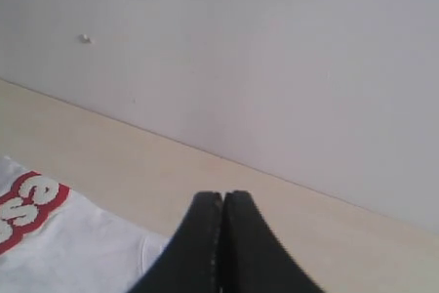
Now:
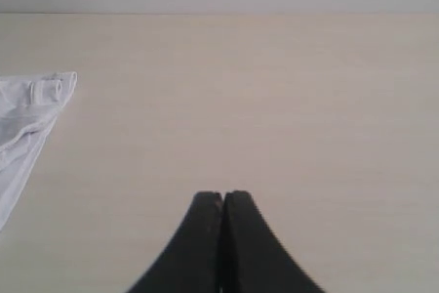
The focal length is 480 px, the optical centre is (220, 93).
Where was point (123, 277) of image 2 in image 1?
out of view
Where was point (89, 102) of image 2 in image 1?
out of view
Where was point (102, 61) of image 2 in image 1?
hidden
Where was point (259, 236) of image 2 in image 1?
on the gripper
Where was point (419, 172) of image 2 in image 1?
out of view
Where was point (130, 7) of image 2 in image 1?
[293, 177]
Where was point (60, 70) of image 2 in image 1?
hidden
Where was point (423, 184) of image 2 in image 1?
out of view
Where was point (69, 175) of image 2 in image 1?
out of view
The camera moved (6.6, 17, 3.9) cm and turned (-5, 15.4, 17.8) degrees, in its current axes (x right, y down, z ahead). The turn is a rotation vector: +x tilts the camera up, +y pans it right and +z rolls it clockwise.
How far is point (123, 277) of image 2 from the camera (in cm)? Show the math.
Match in image 1: out of view, so can't triangulate
Estimated depth: about 31.9 cm
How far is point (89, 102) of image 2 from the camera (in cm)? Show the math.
Match in image 1: out of view, so can't triangulate
Estimated depth: about 48.5 cm
